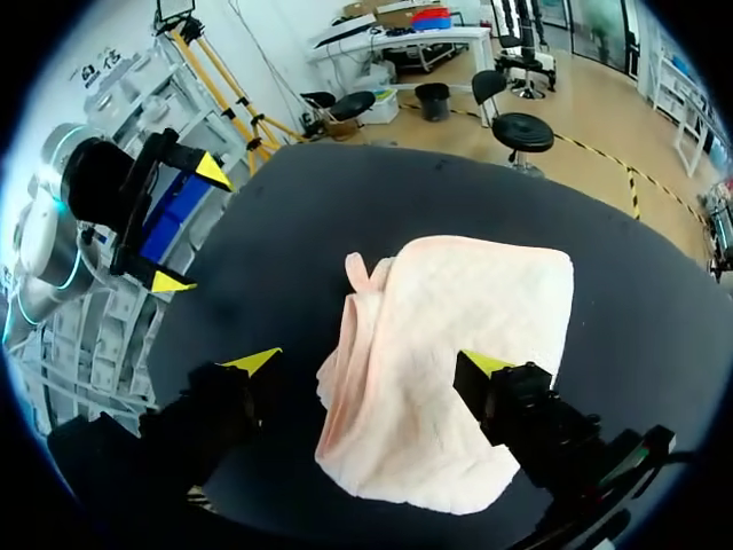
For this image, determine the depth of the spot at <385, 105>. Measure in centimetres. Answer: 159 centimetres, roughly.
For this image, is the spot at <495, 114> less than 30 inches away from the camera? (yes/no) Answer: no
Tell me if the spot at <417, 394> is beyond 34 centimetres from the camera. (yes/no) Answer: no
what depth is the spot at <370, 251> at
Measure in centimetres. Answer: Approximately 29 centimetres.
